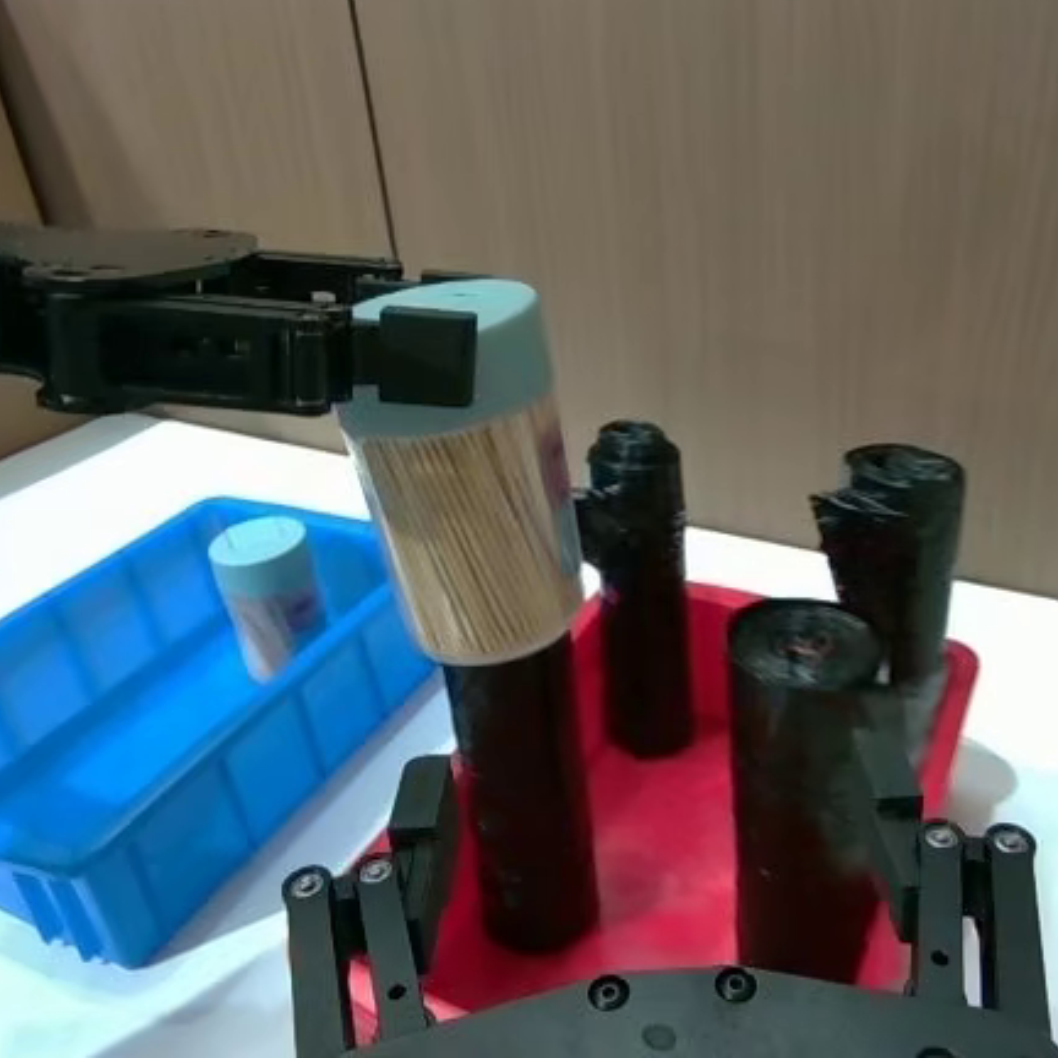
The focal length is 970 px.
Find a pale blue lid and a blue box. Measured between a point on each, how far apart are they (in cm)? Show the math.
Pale blue lid: at (260, 557), depth: about 49.1 cm
Blue box: at (86, 765), depth: about 47.9 cm
Offset in the image plane: about 13.3 cm
Depth offset = 49.1 - 47.9 = 1.2 cm
Straight-line distance = sqrt(offset in the image plane^2 + depth offset^2) = sqrt(13.3^2 + 1.2^2) = 13.4 cm
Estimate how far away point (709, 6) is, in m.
0.511
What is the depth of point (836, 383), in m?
0.569
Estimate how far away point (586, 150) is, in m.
0.580
